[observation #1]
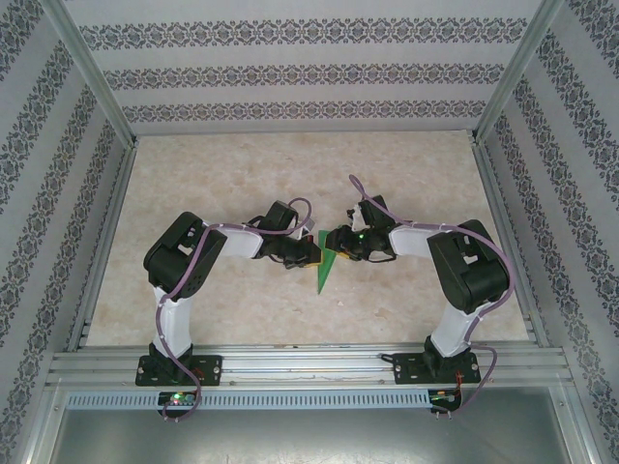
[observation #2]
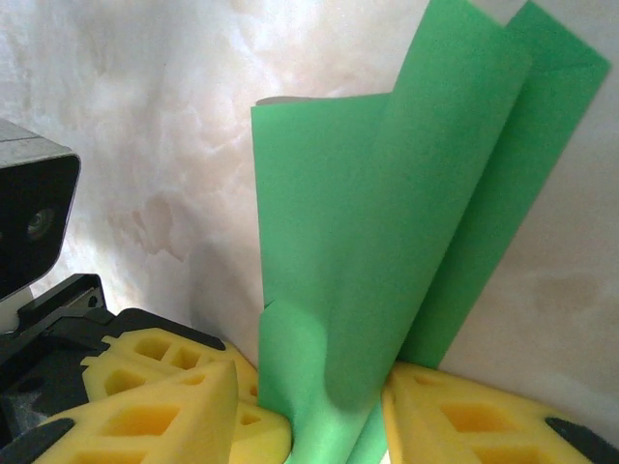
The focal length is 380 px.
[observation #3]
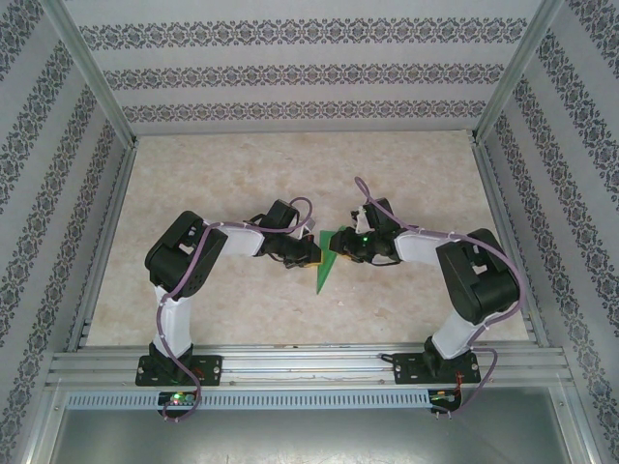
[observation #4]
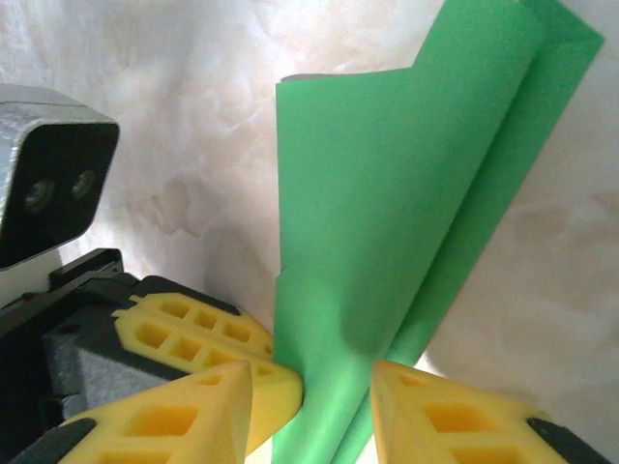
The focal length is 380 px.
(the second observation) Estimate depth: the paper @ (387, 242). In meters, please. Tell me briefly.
0.071 metres.

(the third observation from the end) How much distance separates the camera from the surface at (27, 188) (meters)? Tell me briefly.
The depth is 0.098 metres.

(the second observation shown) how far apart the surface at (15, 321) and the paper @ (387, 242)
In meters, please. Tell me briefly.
About 0.136 metres, straight-line.

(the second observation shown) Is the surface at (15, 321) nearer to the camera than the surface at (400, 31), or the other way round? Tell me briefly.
The surface at (400, 31) is nearer the lens.

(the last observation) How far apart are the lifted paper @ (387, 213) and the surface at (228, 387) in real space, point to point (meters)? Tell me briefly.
Just about 0.054 metres.

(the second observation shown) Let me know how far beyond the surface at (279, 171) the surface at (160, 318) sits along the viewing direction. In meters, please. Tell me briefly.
The surface at (160, 318) sits 0.034 metres further back.

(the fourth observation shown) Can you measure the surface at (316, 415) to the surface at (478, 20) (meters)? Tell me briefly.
~0.116 metres

